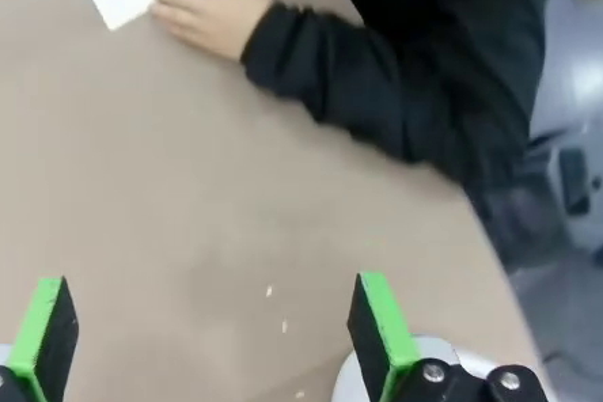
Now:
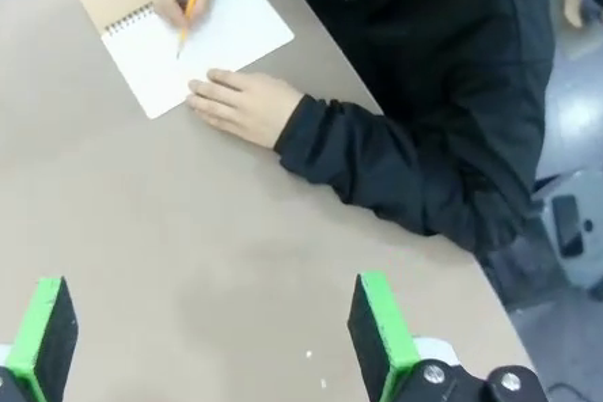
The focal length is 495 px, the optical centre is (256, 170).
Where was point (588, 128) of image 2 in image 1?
[601, 86]
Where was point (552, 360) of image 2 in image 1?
[550, 327]
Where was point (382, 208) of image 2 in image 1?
[358, 128]
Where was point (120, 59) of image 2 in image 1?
out of view
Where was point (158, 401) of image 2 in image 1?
[104, 335]
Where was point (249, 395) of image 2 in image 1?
[202, 334]
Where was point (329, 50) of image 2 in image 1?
out of view
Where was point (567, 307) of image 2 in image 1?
[570, 270]
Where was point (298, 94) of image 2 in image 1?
out of view
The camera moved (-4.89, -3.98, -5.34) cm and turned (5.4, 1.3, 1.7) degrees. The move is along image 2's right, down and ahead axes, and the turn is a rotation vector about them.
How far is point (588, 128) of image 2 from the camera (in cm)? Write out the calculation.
Match in image 1: (601, 86)
Lens distortion: too large to triangulate
Depth by eye ≈ 155.1 cm
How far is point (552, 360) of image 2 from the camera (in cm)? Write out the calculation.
Match in image 1: (550, 327)
Lens distortion: too large to triangulate
Depth by eye ≈ 132.7 cm
